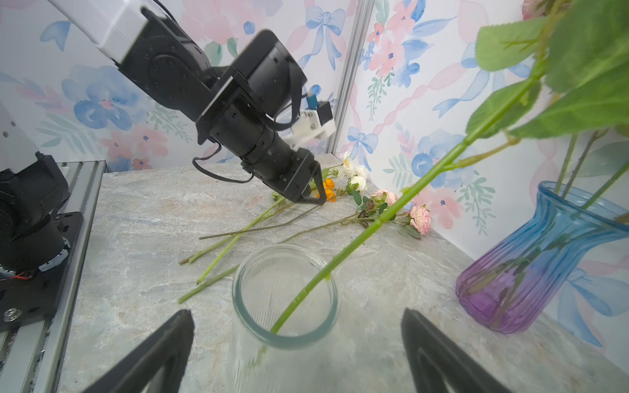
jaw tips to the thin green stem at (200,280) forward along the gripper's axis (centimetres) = 19
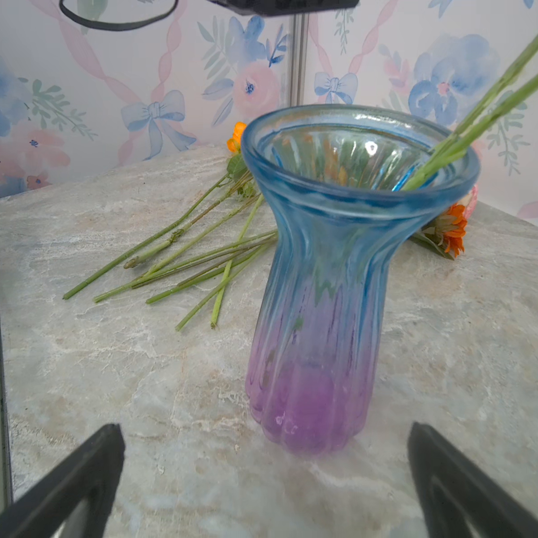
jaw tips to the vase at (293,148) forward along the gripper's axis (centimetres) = 11
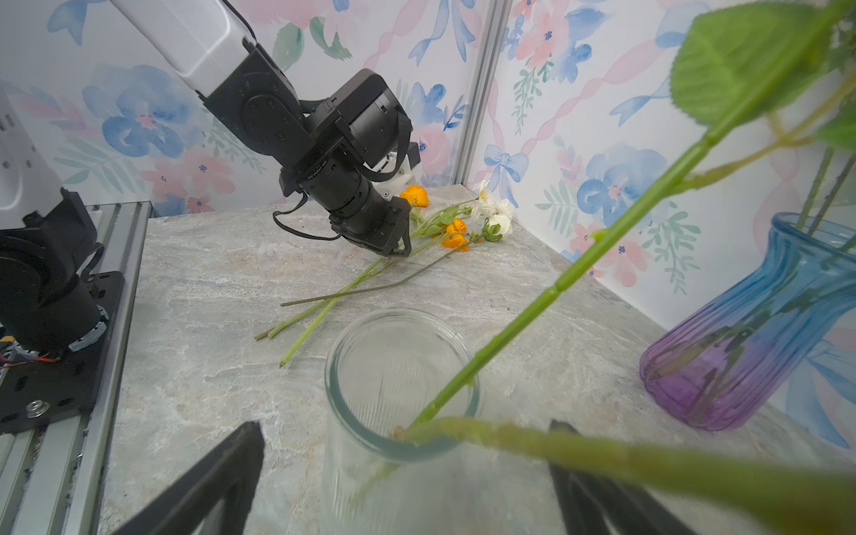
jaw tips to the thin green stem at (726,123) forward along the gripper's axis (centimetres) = 3
